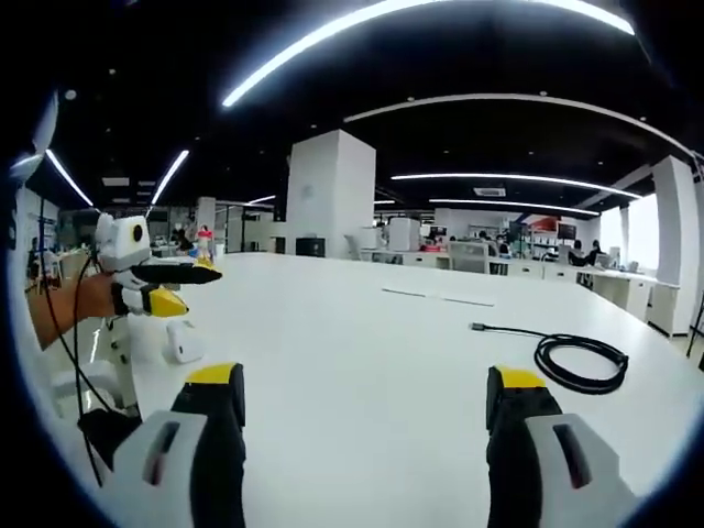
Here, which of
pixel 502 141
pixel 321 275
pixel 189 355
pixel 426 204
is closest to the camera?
pixel 189 355

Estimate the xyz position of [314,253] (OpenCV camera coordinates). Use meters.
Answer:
(-0.706, -0.202, 3.135)

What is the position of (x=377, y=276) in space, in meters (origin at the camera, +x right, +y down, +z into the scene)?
(0.046, 0.031, 0.856)

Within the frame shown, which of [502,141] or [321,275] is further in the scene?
[502,141]

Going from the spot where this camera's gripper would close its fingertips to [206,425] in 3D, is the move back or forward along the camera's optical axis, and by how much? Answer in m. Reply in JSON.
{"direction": "back", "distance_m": 0.077}

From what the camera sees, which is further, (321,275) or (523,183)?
(523,183)

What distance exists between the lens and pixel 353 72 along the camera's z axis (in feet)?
6.187

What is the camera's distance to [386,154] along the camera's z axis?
416.2 centimetres

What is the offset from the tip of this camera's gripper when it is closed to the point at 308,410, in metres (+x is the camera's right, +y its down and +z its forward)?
(-0.056, 0.057, 0.027)

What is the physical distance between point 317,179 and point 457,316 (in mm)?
3370

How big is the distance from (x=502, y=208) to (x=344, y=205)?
3.920 meters

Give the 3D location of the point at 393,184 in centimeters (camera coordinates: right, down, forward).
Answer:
(68.9, -208.7, 547.9)

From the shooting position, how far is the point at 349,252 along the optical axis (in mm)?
3417

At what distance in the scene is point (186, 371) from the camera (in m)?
0.168

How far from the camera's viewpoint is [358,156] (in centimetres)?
347.6

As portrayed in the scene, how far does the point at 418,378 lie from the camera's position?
0.680 feet

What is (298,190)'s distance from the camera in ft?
11.481

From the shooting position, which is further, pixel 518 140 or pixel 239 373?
pixel 518 140

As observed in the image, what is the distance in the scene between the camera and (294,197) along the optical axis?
140.20 inches

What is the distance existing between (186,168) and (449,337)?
6025mm

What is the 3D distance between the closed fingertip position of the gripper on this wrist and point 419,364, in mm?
130

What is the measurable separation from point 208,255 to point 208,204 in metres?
5.779

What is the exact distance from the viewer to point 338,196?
321.7 centimetres

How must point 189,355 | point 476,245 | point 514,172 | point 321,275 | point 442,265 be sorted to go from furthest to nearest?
point 514,172 → point 442,265 → point 476,245 → point 321,275 → point 189,355

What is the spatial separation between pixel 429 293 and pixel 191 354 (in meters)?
0.551

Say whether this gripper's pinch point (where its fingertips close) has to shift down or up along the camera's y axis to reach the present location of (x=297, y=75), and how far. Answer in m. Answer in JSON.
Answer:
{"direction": "up", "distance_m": 2.264}

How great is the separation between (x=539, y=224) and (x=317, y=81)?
5.590 metres
